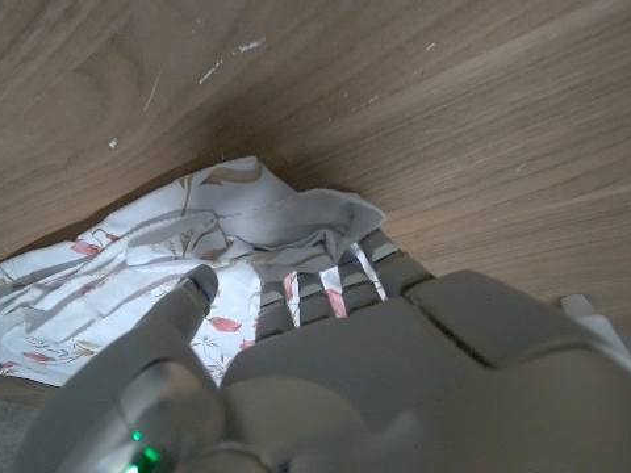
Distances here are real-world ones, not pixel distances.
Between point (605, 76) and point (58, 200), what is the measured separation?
0.255 meters

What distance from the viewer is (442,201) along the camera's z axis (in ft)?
0.553

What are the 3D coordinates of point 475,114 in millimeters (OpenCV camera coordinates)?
(64, -46, 134)

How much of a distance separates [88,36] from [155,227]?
0.077 m

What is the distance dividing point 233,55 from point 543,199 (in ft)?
0.545

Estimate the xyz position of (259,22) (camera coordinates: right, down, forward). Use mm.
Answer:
(-20, -68, 101)

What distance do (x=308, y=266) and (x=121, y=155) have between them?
103mm

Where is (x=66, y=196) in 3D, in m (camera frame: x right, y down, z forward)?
(-0.139, -0.021, 0.145)

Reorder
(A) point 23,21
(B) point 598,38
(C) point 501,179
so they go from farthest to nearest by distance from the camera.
(C) point 501,179 > (B) point 598,38 > (A) point 23,21

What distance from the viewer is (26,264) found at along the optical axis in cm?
16.5

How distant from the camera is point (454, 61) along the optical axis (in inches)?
4.65

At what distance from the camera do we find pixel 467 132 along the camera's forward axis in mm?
139

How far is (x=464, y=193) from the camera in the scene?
0.165 meters

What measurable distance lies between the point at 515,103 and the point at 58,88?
0.609 ft

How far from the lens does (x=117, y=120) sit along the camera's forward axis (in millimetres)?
119

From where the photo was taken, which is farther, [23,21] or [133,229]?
[133,229]

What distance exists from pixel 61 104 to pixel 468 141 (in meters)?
0.178

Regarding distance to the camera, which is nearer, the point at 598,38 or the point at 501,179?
the point at 598,38

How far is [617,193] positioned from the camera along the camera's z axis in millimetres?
174

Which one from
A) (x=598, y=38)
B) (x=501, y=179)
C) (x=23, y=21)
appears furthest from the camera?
(x=501, y=179)

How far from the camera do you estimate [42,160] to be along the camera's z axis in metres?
0.129

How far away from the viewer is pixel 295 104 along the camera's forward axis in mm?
122
